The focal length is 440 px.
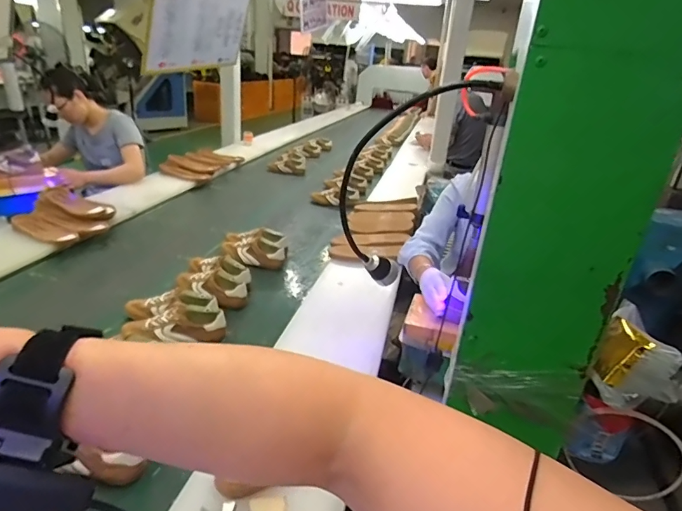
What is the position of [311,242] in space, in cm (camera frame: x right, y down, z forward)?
(-13.0, -5.7, 194.3)

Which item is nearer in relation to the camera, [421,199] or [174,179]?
[421,199]

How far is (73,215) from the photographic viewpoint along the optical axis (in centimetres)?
159.9

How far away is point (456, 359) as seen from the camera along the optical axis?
2.096ft

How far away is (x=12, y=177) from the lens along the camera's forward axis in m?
1.815

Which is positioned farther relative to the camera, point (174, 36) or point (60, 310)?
point (174, 36)

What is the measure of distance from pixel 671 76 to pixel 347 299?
0.945m

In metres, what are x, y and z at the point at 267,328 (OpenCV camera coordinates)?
(-0.219, 0.217, 1.304)

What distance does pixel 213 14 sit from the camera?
1599 mm

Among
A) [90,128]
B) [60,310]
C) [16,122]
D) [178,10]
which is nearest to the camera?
[60,310]

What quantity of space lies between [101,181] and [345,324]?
1.529m

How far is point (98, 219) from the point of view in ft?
5.344

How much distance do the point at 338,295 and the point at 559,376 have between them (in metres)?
0.756

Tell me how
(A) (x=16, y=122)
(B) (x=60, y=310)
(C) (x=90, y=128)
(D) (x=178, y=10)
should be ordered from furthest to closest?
(C) (x=90, y=128) > (A) (x=16, y=122) > (D) (x=178, y=10) > (B) (x=60, y=310)

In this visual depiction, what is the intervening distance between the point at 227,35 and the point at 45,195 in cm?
93.5

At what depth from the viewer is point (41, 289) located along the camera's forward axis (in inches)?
51.53

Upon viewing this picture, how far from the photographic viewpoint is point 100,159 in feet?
7.361

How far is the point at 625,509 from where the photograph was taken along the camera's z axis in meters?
0.188

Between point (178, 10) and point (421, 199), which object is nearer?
point (178, 10)

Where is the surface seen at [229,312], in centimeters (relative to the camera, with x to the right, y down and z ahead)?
(-32.2, 16.6, 127.3)

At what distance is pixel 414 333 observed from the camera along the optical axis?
3.265 feet

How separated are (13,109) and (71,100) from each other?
29.3 cm

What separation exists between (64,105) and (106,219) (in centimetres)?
81.5
